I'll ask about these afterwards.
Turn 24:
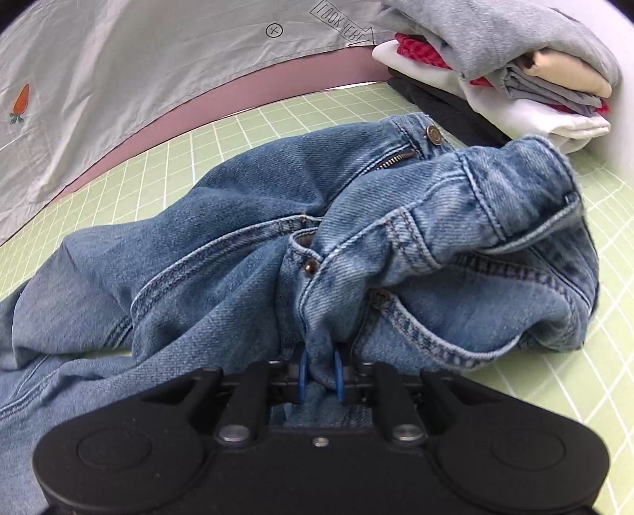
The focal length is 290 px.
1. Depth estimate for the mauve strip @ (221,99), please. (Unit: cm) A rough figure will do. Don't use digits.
thirty-nine centimetres
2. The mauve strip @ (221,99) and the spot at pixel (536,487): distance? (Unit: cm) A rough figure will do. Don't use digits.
fifty-two centimetres
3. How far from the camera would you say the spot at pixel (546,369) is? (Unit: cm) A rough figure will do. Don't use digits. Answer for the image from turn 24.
fifteen centimetres
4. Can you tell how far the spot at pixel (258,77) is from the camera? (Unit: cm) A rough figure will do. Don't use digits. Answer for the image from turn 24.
thirty-nine centimetres
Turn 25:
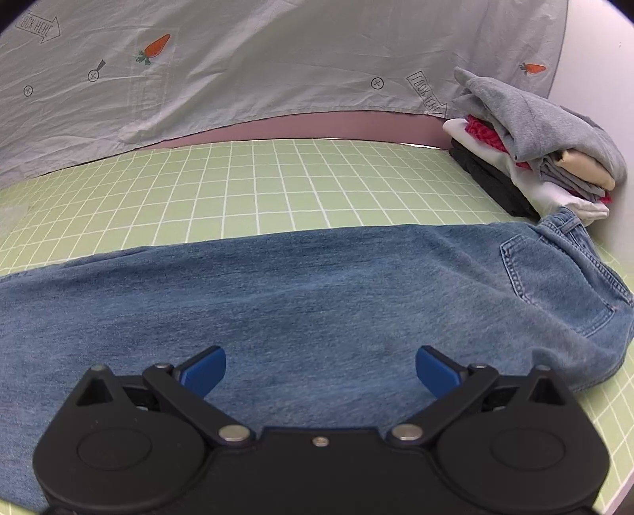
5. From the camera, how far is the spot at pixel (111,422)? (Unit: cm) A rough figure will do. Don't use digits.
five centimetres
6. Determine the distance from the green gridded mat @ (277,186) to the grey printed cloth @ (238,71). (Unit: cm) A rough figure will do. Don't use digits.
twenty-seven centimetres
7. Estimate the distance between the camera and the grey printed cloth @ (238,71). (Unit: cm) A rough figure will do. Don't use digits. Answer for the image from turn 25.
forty-two centimetres
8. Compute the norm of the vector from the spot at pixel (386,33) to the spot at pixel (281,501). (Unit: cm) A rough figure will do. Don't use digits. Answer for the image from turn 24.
fifty-nine centimetres
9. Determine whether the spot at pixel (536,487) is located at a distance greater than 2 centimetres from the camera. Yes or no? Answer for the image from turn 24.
yes
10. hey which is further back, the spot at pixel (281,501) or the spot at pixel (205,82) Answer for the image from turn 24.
the spot at pixel (205,82)
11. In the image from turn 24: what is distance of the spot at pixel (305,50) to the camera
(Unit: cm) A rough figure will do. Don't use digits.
thirty-eight centimetres
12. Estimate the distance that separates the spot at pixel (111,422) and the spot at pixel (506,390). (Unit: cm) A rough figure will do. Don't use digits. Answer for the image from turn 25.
eleven centimetres
